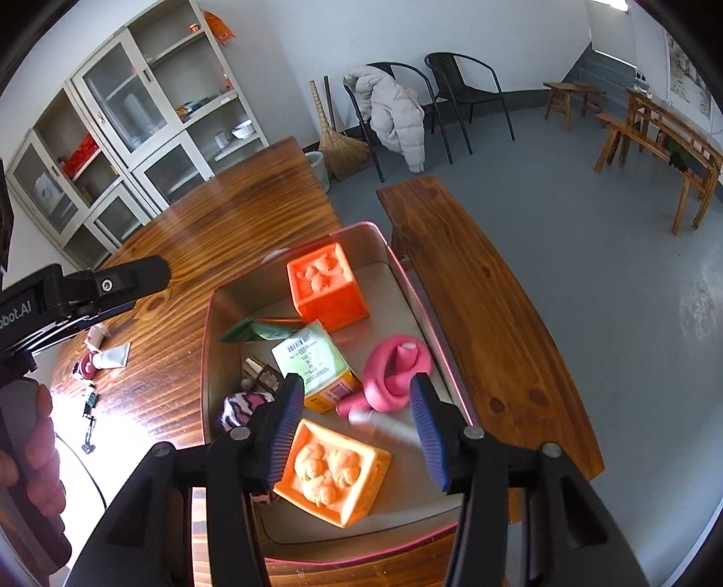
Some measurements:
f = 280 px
**Question:** which of the spot at (266, 517) and the spot at (573, 242) does the camera see from farther away
**Answer:** spot at (573, 242)

**Question:** Compute the depth of the spot at (337, 547) in camera coordinates. Answer in metres. Number only.
**Answer:** 0.149

**Question:** Quick one: the spot at (132, 179) nearer the lens than the spot at (566, 384)? Yes or no?
**Answer:** no

**Question:** distance from the spot at (266, 517) to the spot at (132, 179)? Answer in metres. Number only.
**Answer:** 1.844

**Question:** Estimate the distance that separates the spot at (573, 242) and the spot at (566, 384). Answer in metres. Number only.
**Answer:** 1.065

**Question:** What's the distance between the spot at (337, 547) and the spot at (323, 503)? Answer in metres. Number only.
**Answer:** 0.067

**Question:** Can you tell how far the spot at (447, 537) is from the camera? Answer in metres. Number only.
**Answer:** 0.138

**Question:** What's the camera's distance to the spot at (323, 503)? Answer in metres. Number only.
**Answer:** 0.131

